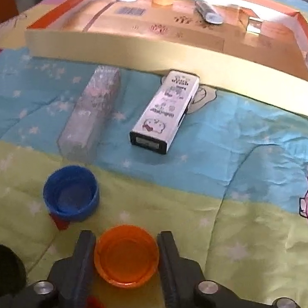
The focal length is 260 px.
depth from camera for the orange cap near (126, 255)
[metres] 0.117 metres.
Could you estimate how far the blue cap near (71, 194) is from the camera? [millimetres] 142 millimetres.
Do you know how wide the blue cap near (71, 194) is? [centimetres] 3.1 centimetres.
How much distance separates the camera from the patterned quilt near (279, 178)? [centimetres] 14.7 centimetres.
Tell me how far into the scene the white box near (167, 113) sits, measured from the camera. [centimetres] 16.7 centimetres.
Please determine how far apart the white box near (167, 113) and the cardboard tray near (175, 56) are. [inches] 2.3 inches.
